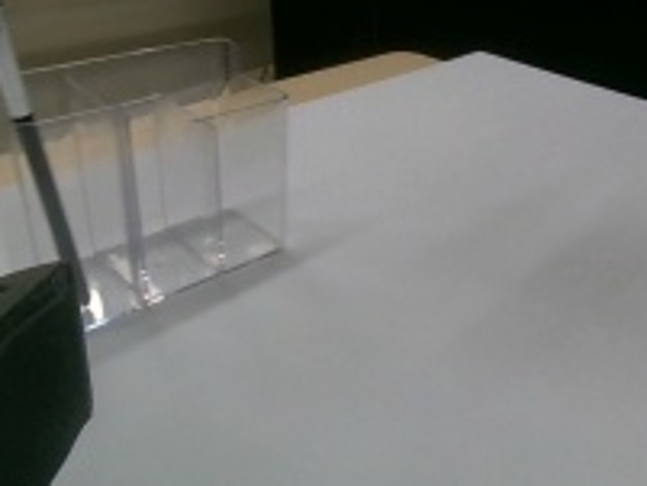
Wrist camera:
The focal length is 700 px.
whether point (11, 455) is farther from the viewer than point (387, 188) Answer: nope
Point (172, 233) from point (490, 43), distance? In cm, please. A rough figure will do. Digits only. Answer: 112
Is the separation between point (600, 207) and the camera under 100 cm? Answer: yep
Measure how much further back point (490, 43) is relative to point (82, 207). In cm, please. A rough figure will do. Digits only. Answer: 102
